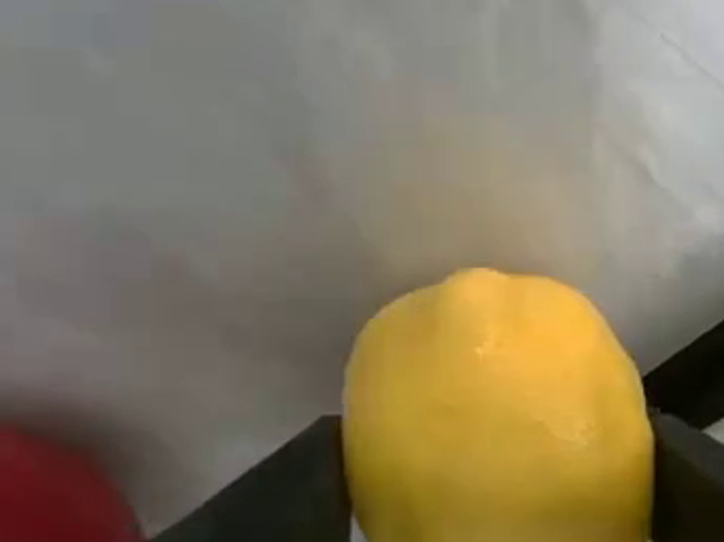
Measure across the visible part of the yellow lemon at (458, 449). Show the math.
Real span ≈ 4.2 cm
Endpoints: (345, 449), (650, 449)
Span in pixels = 650 - 345 = 305 px
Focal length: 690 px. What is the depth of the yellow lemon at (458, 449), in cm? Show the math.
Depth = focal length × real span / span in pixels = 690 × 4.2 / 305 = 9.5 cm
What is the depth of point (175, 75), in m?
0.086
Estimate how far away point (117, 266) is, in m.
0.106
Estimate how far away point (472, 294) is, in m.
0.093
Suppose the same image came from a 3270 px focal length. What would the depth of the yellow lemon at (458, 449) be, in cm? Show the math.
Depth = focal length × real span / span in pixels = 3270 × 4.2 / 305 = 45.0 cm
